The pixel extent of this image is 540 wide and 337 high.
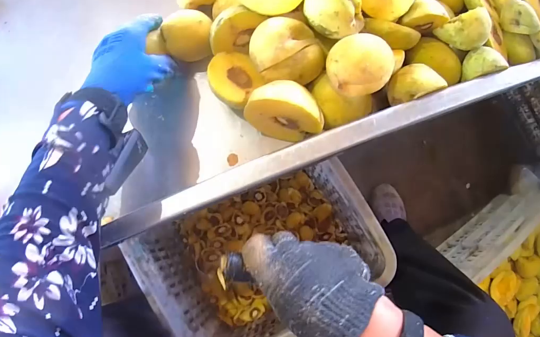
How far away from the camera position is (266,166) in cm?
28.6

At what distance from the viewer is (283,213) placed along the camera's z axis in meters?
0.657

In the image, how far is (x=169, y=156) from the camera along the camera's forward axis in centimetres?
34.7

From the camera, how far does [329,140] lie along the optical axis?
280 millimetres

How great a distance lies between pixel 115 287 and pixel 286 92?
0.524 meters

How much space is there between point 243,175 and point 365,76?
0.139 metres

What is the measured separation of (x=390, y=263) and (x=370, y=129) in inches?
9.42

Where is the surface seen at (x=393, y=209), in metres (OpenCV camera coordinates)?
(0.270, 0.080, 0.666)

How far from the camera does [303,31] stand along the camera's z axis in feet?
0.936

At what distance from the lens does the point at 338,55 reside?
0.881 ft

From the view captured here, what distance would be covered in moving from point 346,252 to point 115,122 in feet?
0.731

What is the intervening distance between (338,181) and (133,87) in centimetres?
31.3

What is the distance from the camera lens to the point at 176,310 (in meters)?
0.469

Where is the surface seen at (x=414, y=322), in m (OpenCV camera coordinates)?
(0.119, 0.114, 0.216)

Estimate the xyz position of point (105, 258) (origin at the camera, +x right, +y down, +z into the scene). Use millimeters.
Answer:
(-326, 176, 570)

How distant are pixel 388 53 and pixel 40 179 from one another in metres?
0.305

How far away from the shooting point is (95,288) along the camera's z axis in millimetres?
212

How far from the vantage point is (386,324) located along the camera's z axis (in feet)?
0.702
